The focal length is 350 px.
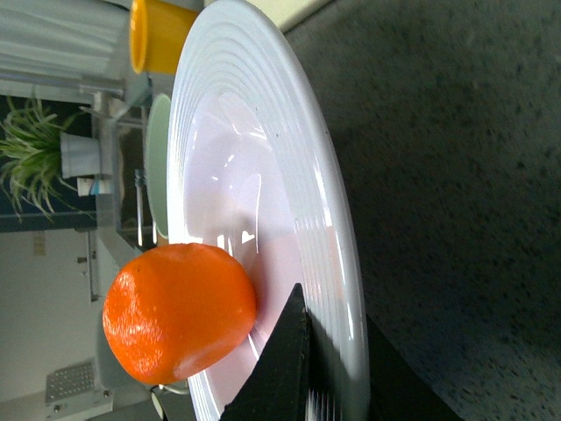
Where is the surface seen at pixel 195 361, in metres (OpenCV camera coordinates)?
(-0.037, 0.063, 0.149)

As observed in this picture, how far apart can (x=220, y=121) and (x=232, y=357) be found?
0.127 metres

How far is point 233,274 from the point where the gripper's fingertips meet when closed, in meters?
0.076

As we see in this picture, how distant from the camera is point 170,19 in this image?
0.321 metres

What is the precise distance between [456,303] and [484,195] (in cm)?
4.8

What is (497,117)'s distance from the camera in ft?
0.431

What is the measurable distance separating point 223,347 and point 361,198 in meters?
0.105

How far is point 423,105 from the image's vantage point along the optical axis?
15.8 cm

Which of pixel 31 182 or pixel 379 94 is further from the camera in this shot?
pixel 31 182

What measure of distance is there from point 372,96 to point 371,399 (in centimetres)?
15.7

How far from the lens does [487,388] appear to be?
14.1 centimetres

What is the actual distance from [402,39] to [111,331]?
18.6cm

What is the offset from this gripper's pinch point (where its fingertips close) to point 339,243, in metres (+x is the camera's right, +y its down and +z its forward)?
(0.003, -0.017, -0.034)

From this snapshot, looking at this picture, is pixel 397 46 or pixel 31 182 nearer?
pixel 397 46

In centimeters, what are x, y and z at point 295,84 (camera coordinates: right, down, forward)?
(0.3, -2.7, 7.3)

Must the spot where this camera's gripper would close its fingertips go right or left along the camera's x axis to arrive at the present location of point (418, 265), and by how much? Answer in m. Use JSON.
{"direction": "right", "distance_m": 0.058}

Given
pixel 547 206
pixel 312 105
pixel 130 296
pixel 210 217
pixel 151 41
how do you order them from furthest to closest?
pixel 151 41 > pixel 210 217 > pixel 130 296 > pixel 547 206 > pixel 312 105

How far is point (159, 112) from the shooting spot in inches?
12.76

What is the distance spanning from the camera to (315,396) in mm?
80

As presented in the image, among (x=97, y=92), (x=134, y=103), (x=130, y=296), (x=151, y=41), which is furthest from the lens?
(x=97, y=92)

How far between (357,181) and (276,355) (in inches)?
5.51

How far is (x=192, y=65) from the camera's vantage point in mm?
165

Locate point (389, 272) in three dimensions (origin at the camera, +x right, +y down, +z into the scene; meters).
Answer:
(0.056, 0.030, 0.181)

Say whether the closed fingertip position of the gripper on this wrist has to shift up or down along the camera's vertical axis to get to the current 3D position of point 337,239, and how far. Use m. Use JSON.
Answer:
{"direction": "up", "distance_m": 0.018}

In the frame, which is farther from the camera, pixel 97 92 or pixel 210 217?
pixel 97 92

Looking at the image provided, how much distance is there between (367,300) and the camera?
0.195 meters

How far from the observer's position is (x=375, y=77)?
0.592ft
